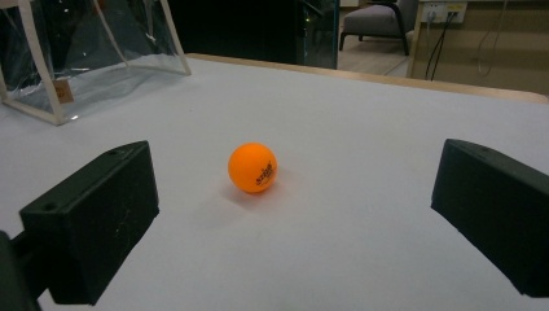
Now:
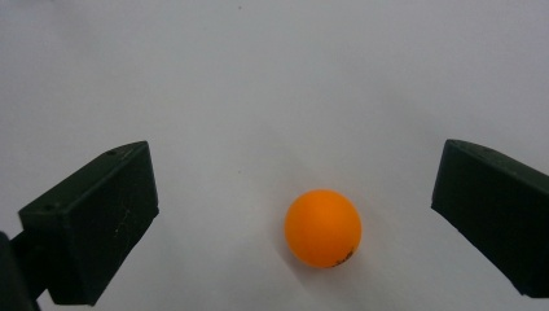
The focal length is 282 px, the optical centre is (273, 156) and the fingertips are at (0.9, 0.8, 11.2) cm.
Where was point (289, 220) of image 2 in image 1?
[230, 162]
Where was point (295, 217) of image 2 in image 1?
[233, 157]
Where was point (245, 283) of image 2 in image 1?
[208, 220]
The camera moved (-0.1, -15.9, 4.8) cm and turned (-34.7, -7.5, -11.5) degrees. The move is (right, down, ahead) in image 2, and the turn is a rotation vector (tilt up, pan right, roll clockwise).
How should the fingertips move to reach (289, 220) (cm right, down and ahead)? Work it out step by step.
Same point in image 1: (230, 162)
Lens distortion: small
Corrected for the turn = (230, 162) rotated by (34.7, 7.5, 11.5) degrees = (283, -36)
Disparity in y = -36 − 220 = -256 px
Pixels from centre = -36 − 156 = -192 px
Depth = (focal length × move down − pixels from centre × move ahead) / disparity = (282 × (-15.9) − (-192) × 4.8) / (-256) = (-4483.8 − (-921.6)) / (-256) = -3562.2 / (-256) = 13.9 cm
Right of the camera = (x − centre x) × depth / focal length = (289 − 273) × 13.9 / 282 = 0.8 cm
Down from the camera = (y − centre y) × depth / focal length = (220 − 156) × 13.9 / 282 = 3.2 cm
Offset = (right, down, depth) − fingertips = (0.8, 3.2, 13.9) − (0.9, 0.8, 11.2) = (-0.1, 2.4, 2.7) cm
Between the fingers? no
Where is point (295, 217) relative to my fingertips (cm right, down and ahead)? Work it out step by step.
Same point in image 1: (233, 157)
Lens distortion: small
Corrected for the turn = (233, 157) rotated by (34.7, 7.5, 11.5) degrees = (287, -42)
Disparity in y = -42 − 217 = -259 px
Pixels from centre = -42 − 156 = -198 px
Depth = (focal length × move down − pixels from centre × move ahead) / disparity = (282 × (-15.9) − (-198) × 4.8) / (-259) = (-4483.8 − (-950.4)) / (-259) = -3533.4 / (-259) = 13.6 cm
Right of the camera = (x − centre x) × depth / focal length = (295 − 273) × 13.6 / 282 = 1.1 cm
Down from the camera = (y − centre y) × depth / focal length = (217 − 156) × 13.6 / 282 = 2.9 cm
Offset = (right, down, depth) − fingertips = (1.1, 2.9, 13.6) − (0.9, 0.8, 11.2) = (0.2, 2.1, 2.4) cm
Between the fingers? no
